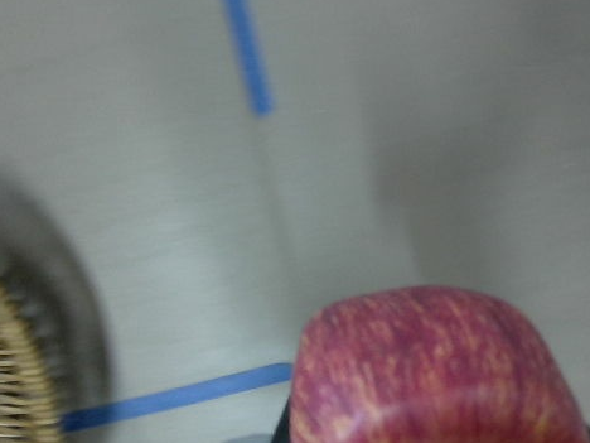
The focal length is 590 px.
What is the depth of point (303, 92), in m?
0.268
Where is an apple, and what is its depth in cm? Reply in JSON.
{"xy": [433, 405], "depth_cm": 10.6}
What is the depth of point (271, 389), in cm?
29.3
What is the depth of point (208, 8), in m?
0.262
